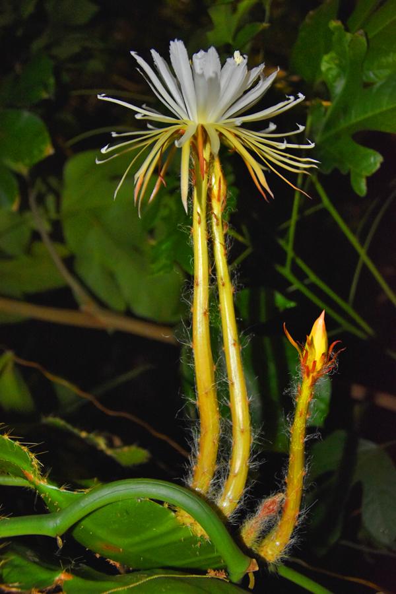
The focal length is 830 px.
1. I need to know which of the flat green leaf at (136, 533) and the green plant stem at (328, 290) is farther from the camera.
The green plant stem
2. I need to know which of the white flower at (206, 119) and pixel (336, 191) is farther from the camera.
Pixel (336, 191)
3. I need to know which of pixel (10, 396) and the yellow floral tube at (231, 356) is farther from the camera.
Pixel (10, 396)
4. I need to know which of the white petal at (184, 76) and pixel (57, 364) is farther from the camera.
Pixel (57, 364)
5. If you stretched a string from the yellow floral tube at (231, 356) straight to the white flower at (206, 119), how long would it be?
About 10.4 cm
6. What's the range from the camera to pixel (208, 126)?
About 36.4 cm
